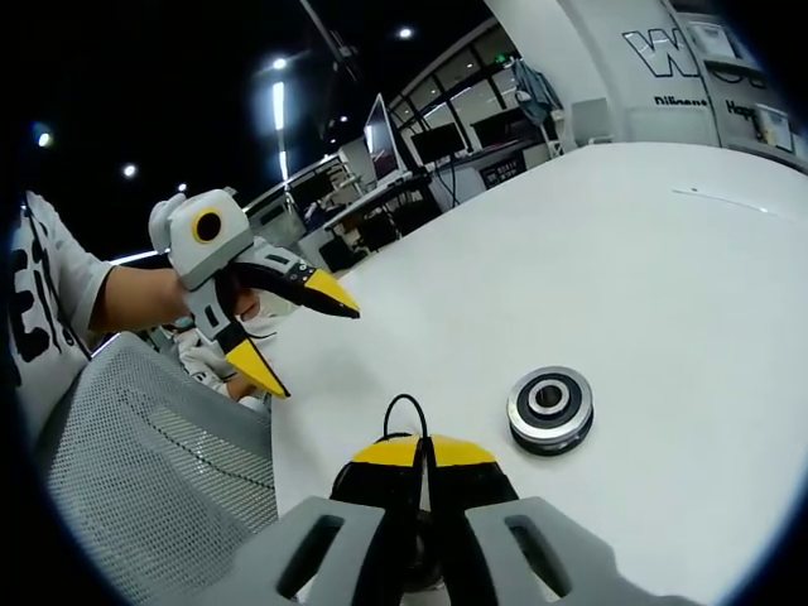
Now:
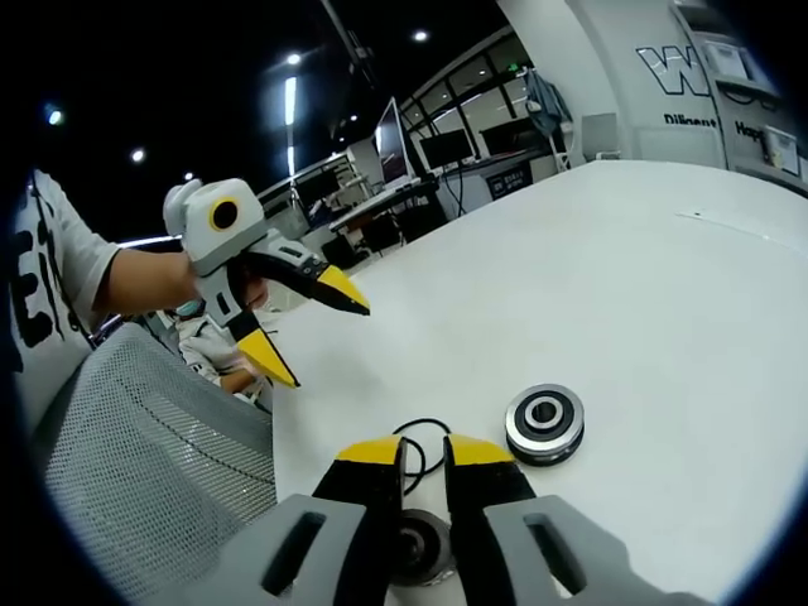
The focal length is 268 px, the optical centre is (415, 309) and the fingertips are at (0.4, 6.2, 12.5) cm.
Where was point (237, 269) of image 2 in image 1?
[226, 280]
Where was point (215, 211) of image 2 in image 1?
[198, 224]
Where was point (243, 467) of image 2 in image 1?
[246, 474]
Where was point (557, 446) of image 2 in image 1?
[565, 433]
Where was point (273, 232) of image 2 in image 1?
[259, 241]
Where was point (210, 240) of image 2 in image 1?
[195, 253]
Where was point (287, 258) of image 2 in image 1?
[274, 265]
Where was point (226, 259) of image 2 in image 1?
[213, 271]
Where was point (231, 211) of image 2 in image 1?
[215, 223]
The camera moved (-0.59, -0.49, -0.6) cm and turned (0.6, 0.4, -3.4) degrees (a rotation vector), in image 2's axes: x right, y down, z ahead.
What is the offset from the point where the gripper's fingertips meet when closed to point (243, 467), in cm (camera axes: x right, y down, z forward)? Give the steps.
Match in image 1: (246, 474)
Lens distortion: too large to triangulate
Depth ≈ 16.5 cm
Right of the camera ≈ -14.9 cm
Down from the camera ≈ 13.6 cm
Offset = (right, down, depth) − fingertips = (-14.9, 13.6, 16.5) − (0.4, 6.2, 12.5) = (-15.3, 7.4, 4.0) cm
Between the fingers? no
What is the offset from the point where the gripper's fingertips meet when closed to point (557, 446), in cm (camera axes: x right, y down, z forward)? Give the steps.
Match in image 1: (565, 433)
Lens distortion: too large to triangulate
Depth ≈ 10.0 cm
Right of the camera ≈ 6.6 cm
Down from the camera ≈ 6.3 cm
Offset = (right, down, depth) − fingertips = (6.6, 6.3, 10.0) − (0.4, 6.2, 12.5) = (6.2, 0.1, -2.5) cm
Between the fingers? no
